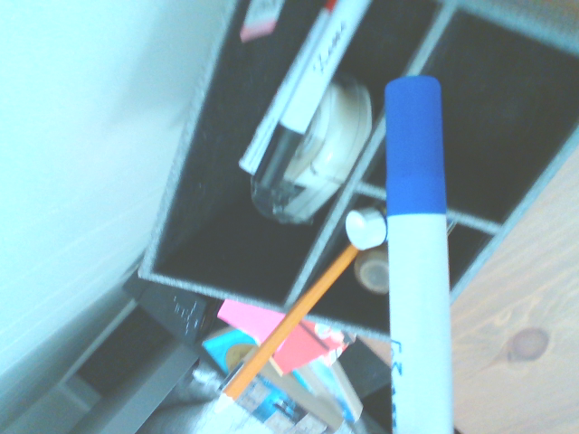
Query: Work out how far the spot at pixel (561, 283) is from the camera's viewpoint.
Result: 32.2 cm
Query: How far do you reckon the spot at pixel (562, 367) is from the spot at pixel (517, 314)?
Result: 4.6 cm
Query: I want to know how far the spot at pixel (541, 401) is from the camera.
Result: 36.2 cm
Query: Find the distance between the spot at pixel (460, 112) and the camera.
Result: 30.3 cm
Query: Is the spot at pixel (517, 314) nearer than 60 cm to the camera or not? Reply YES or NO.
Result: YES
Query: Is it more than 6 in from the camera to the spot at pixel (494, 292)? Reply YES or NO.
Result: YES
